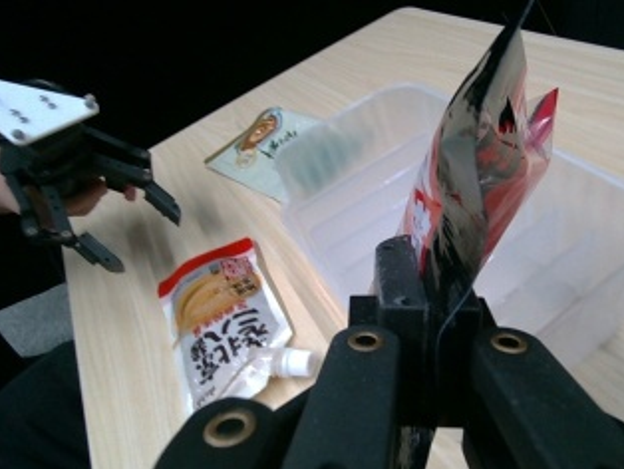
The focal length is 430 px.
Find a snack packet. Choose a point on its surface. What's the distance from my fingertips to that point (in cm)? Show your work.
Where the fingertips would meet: pixel (403, 263), depth ≈ 11.2 cm
Snack packet: pixel (227, 322), depth ≈ 32.1 cm
Forward = object depth - fingertip depth = 32.1 - 11.2 = 20.9 cm
Right of the fingertips ≈ -11.4 cm
Down from the fingertips ≈ 5.6 cm
Distance = sqrt(forward^2 + right^2 + down^2) = sqrt(20.9^2 + (-11.4)^2 + 5.6^2) = 24.5 cm
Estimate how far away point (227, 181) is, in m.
0.489
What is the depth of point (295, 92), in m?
0.599
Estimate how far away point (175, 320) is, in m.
0.350
